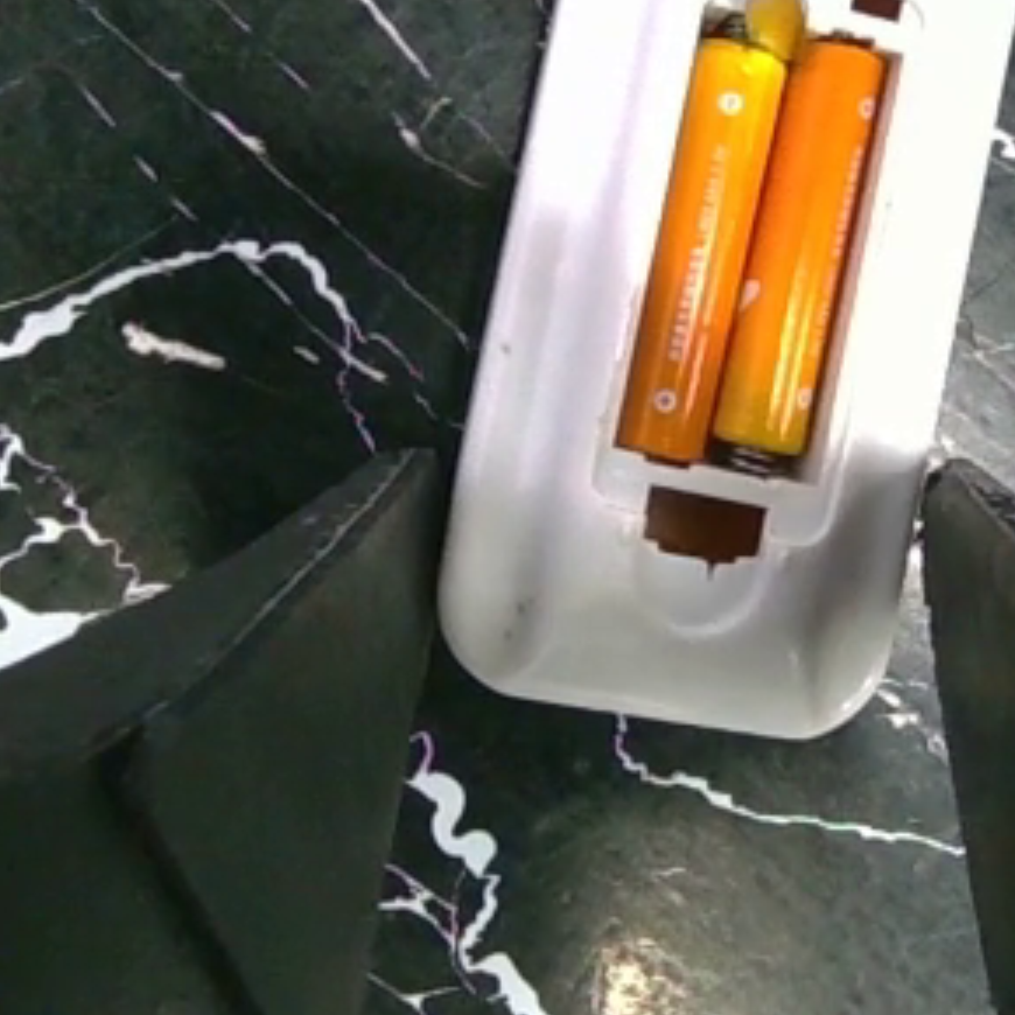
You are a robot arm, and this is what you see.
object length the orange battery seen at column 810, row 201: 44 mm
